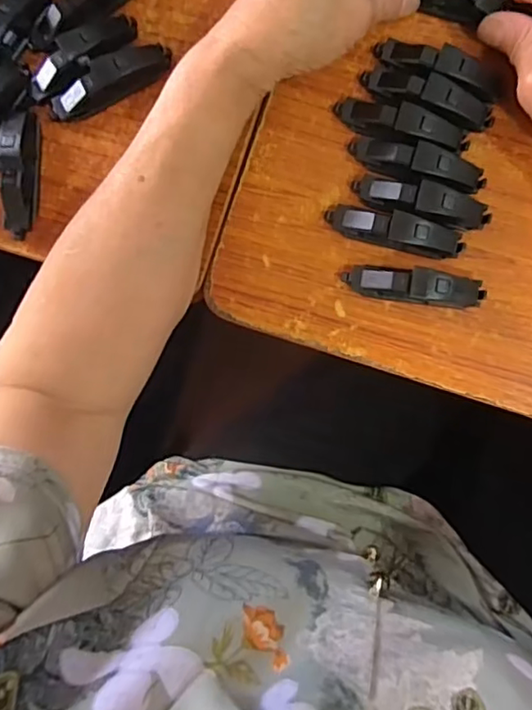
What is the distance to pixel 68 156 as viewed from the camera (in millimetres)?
365

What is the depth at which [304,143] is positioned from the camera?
34.8cm

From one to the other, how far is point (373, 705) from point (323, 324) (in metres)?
0.185

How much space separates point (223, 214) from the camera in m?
0.354

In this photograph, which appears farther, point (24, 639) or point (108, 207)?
point (108, 207)

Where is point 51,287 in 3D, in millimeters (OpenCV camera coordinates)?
(-109, -37, 309)

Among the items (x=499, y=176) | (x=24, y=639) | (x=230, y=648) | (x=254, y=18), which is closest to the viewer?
(x=24, y=639)

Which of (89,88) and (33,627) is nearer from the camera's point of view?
(33,627)

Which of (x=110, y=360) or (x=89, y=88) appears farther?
(x=89, y=88)

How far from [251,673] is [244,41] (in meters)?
0.289

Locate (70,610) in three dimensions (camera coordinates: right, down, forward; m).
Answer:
(-0.074, 0.096, 0.247)

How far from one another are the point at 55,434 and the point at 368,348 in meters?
0.174

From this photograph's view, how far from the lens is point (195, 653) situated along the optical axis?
9.59 inches

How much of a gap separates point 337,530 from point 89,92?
12.75 inches

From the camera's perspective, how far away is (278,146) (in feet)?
1.145

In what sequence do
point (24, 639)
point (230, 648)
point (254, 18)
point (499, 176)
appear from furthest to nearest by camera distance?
point (499, 176) → point (254, 18) → point (230, 648) → point (24, 639)

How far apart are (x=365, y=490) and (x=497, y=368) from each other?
13.9 cm

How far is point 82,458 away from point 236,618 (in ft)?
0.363

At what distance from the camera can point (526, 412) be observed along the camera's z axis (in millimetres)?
340

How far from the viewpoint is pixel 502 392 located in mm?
340

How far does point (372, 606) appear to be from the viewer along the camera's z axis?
0.298 metres

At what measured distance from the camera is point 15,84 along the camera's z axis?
359 millimetres

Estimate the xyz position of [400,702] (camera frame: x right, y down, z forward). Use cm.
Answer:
(5.5, 13.8, 25.2)
